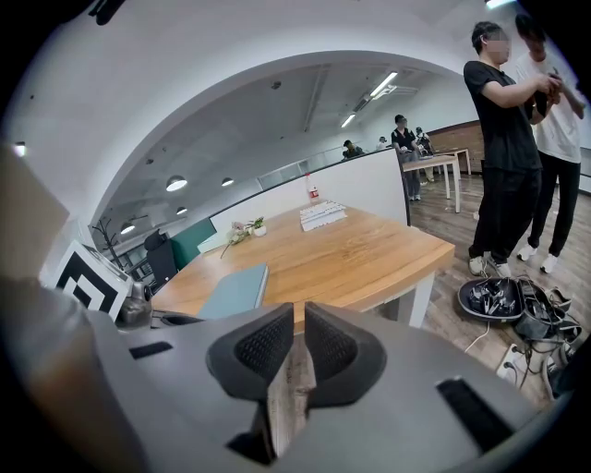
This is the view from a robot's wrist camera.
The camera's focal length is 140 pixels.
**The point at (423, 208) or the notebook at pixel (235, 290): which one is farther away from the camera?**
the point at (423, 208)

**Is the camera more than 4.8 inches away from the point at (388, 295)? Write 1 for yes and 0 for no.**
1

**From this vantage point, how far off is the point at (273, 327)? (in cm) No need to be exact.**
8 centimetres

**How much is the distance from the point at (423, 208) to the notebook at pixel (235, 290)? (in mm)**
2860 millimetres

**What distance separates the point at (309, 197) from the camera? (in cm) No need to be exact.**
106 centimetres

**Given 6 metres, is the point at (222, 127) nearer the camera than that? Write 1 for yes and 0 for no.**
1

